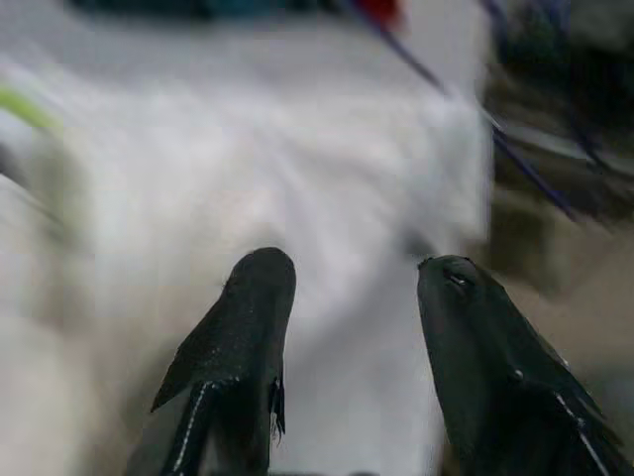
**Question:** From where the camera sits, does the surface at 463,105 lie nearer than the surface at 471,212? (Y/N)
**Answer:** N

**Question:** Is the distance from the camera to the surface at 225,305 smaller than the distance from the camera to the surface at 428,171? (Y/N)
**Answer:** Y

**Question:** Based on this photo, what's the distance between the surface at 428,335 and the surface at 463,105? Reply in plain English.
**Answer:** About 32.6 centimeters, straight-line.

**Question:** Please report the distance between the lens and the surface at 426,330. Reply in plain English.
**Answer:** Somewhere near 9.5 centimeters.

**Question:** i need the depth for the surface at 428,335
Reply in plain English.
**Answer:** Depth: 9.2 centimeters.

